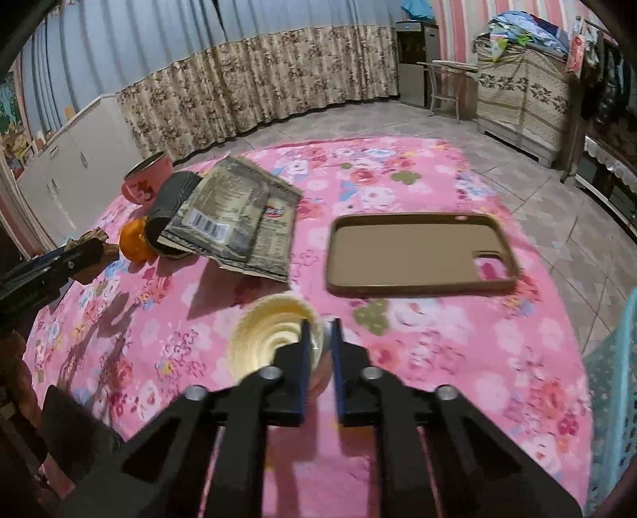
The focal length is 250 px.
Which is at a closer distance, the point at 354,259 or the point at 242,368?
the point at 242,368

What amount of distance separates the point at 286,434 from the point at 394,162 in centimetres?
28.3

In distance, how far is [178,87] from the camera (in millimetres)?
1400

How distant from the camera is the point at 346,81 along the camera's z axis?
6.685 feet

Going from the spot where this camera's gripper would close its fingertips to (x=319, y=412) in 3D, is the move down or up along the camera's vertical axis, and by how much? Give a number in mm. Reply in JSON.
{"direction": "down", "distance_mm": 38}

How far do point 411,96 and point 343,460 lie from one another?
2.883 meters

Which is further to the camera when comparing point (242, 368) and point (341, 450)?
point (242, 368)

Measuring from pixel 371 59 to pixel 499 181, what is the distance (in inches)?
77.07

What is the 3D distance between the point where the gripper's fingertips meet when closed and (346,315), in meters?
0.026

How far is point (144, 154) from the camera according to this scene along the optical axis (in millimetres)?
1543

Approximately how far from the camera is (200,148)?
6.170ft

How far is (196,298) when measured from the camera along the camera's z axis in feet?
0.581

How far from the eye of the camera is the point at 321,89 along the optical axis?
2.015 m

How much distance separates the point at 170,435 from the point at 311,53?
8.568ft

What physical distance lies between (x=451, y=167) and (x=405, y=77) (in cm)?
263.8

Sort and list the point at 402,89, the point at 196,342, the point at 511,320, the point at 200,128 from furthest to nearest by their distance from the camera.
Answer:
the point at 402,89, the point at 200,128, the point at 196,342, the point at 511,320

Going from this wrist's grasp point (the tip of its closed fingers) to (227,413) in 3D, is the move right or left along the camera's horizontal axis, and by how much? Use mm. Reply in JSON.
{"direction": "left", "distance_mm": 30}

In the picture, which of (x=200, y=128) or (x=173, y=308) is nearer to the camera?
(x=173, y=308)

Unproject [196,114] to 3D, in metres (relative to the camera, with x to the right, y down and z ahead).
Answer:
(-1.069, -1.270, 1.650)

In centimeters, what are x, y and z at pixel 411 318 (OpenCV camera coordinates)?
(5.6, 3.4, 13.9)

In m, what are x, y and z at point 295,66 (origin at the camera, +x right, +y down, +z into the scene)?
(-0.224, -1.817, 1.751)

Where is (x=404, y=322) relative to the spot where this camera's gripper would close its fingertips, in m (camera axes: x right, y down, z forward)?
(0.049, 0.000, 0.009)

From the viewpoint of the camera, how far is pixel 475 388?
0.330 feet

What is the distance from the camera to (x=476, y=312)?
0.432 ft

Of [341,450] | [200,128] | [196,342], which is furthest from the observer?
[200,128]

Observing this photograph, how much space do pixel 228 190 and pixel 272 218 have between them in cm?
4.5

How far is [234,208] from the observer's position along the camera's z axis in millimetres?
184
